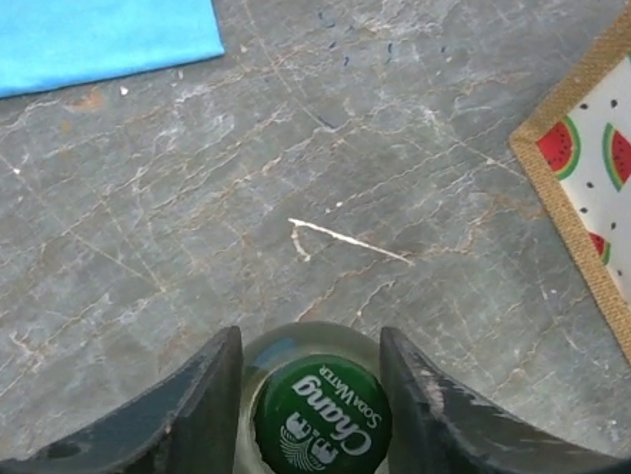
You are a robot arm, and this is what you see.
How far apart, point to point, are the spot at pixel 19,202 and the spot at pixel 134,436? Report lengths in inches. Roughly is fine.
10 in
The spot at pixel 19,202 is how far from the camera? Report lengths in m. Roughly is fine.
0.29 m
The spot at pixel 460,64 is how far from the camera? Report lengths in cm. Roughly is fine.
33 cm
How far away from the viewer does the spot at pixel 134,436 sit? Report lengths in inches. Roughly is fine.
3 in
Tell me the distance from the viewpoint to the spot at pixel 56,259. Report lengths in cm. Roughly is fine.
28 cm
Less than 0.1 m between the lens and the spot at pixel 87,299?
No
